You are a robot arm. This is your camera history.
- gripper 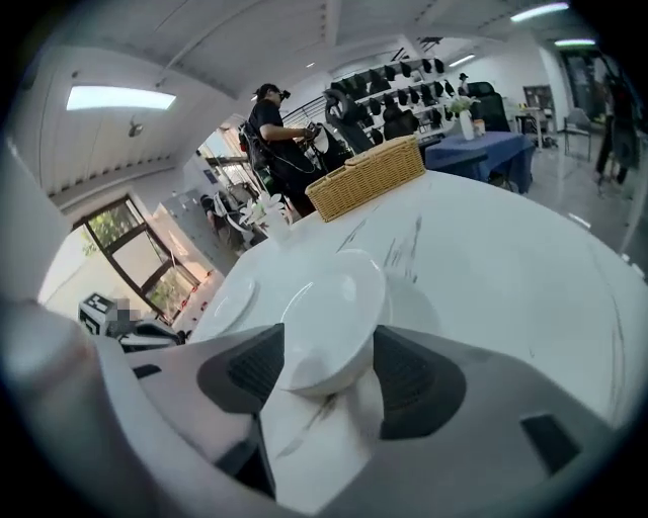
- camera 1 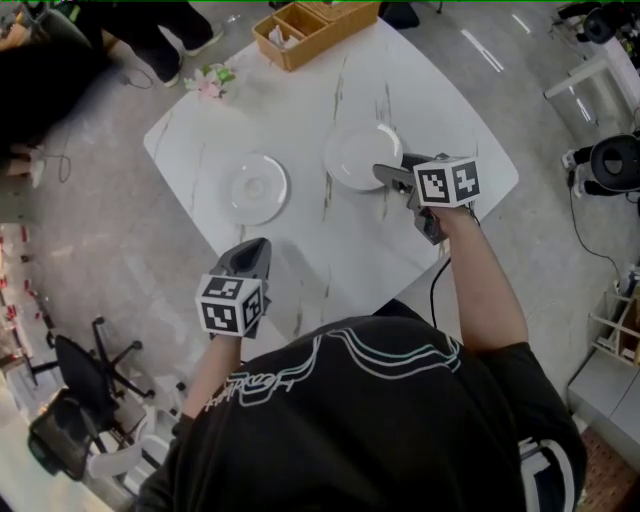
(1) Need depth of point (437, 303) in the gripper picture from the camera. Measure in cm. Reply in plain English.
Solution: Looking through the camera, point (437, 303) in the gripper picture is about 11.6 centimeters away.
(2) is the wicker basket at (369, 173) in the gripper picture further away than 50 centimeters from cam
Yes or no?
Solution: no
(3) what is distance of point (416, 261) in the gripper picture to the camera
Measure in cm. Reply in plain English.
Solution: In camera coordinates, point (416, 261) in the gripper picture has a depth of 16.2 centimeters.
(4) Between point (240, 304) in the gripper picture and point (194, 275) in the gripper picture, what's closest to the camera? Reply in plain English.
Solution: Of point (240, 304) in the gripper picture and point (194, 275) in the gripper picture, the shallower in depth is point (240, 304) in the gripper picture.
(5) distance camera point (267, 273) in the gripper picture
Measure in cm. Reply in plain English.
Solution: The z-distance from the camera to point (267, 273) in the gripper picture is 33.0 centimeters.
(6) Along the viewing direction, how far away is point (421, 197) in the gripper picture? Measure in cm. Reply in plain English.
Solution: From the lens, point (421, 197) in the gripper picture is about 25.7 centimeters away.
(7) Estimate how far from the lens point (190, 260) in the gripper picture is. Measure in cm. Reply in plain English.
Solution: Relative to the camera, point (190, 260) in the gripper picture sits at a depth of 214.2 centimeters.
